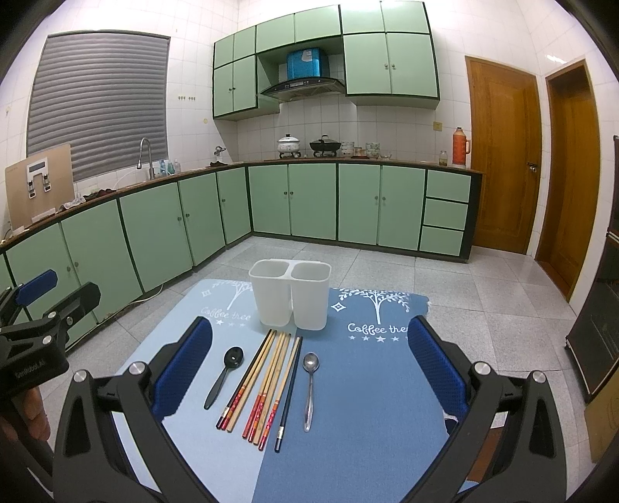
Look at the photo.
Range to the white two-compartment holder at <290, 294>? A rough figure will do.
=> 45 cm, roughly.
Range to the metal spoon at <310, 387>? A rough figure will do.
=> 34 cm, roughly.
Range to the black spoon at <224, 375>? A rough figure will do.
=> 35 cm, roughly.
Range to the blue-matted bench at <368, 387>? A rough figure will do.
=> 33 cm, roughly.
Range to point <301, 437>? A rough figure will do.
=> 25 cm, roughly.
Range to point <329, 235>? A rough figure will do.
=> 217 cm, roughly.
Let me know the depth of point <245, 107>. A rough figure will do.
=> Approximately 206 cm.
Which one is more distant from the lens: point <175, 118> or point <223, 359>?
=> My answer is point <175, 118>.
